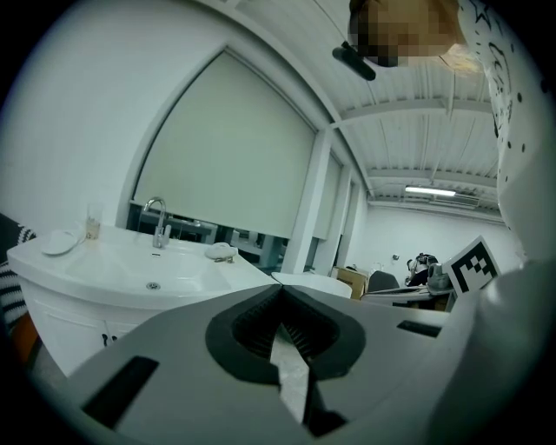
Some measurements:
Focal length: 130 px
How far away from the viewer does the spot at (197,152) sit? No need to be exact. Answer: 31 inches.
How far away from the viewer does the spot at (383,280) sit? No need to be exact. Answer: 52 inches.
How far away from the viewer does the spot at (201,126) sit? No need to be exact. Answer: 30 inches.
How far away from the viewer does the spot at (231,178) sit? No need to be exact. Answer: 39 inches.
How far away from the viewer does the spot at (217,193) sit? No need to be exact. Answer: 37 inches.
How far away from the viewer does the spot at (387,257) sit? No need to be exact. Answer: 120 inches.
